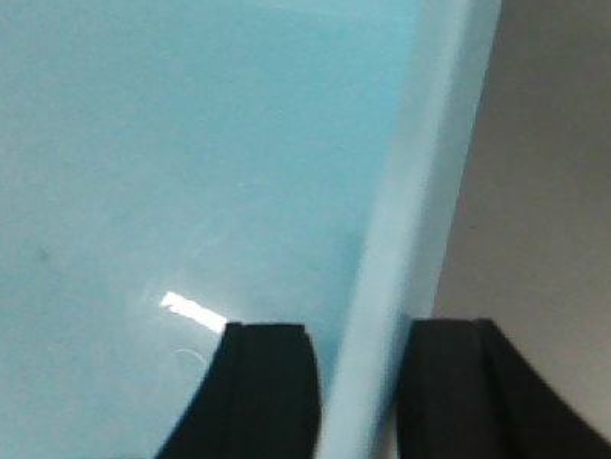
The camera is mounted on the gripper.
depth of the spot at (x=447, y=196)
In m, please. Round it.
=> 0.23
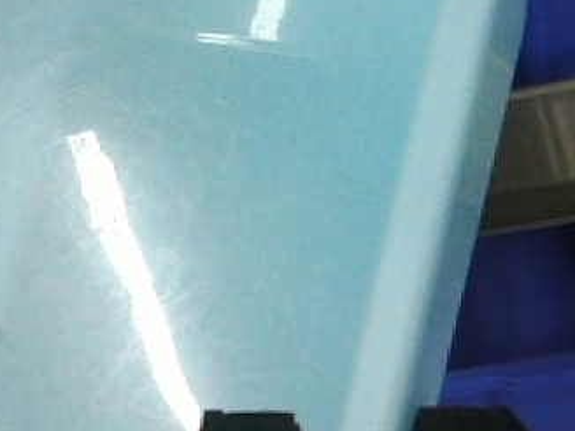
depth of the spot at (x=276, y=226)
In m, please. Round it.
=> 0.22
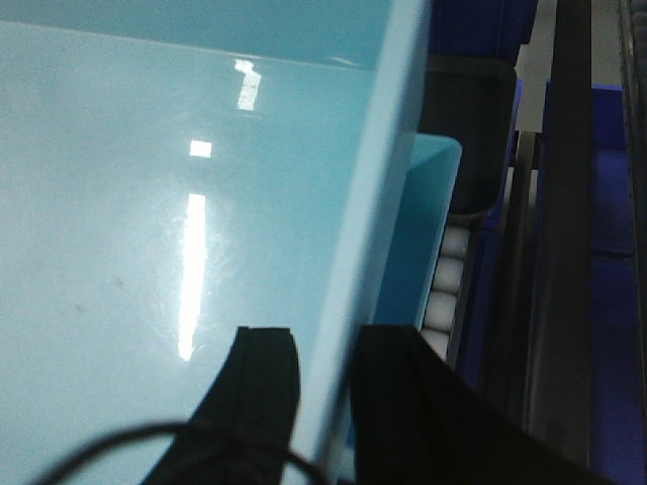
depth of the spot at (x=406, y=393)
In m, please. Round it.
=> 0.09
